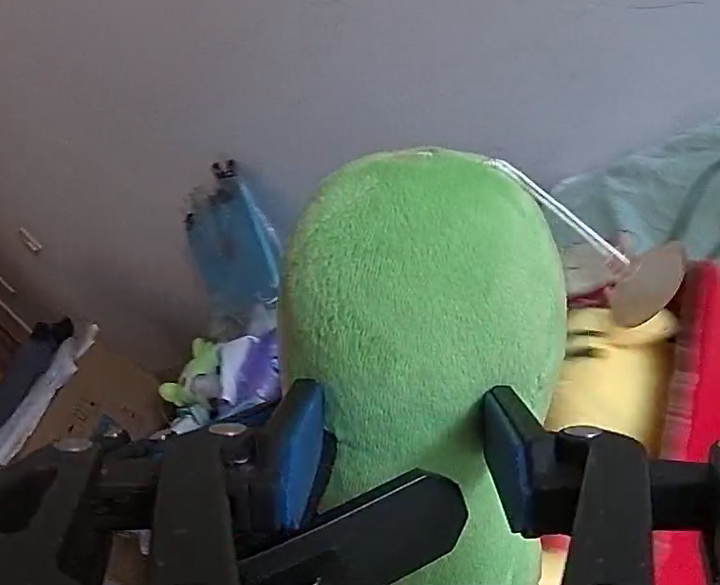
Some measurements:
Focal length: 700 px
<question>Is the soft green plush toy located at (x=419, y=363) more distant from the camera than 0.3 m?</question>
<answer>no</answer>
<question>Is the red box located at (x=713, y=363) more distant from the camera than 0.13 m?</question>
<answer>yes</answer>
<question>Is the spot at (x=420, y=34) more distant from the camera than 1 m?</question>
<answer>no</answer>
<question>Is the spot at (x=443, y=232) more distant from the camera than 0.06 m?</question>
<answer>yes</answer>
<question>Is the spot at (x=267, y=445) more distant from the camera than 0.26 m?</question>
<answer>no</answer>
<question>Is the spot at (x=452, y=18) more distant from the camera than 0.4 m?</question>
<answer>yes</answer>
